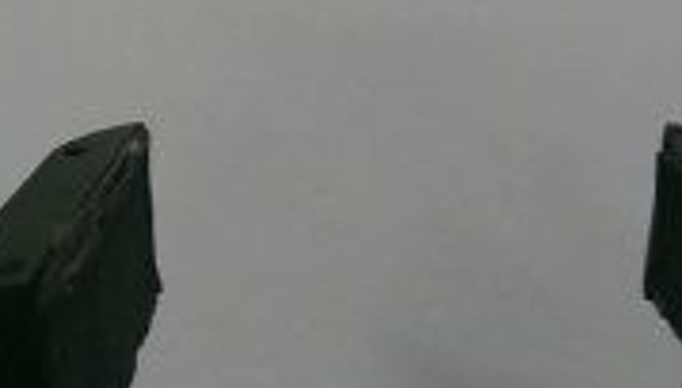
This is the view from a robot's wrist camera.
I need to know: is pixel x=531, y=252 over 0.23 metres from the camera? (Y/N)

N

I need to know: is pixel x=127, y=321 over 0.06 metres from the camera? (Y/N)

Y

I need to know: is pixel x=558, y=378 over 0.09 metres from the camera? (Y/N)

Y

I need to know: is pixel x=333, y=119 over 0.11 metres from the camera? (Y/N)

Y

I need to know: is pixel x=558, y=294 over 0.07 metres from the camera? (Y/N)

Y

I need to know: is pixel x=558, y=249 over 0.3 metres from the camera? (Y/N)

N

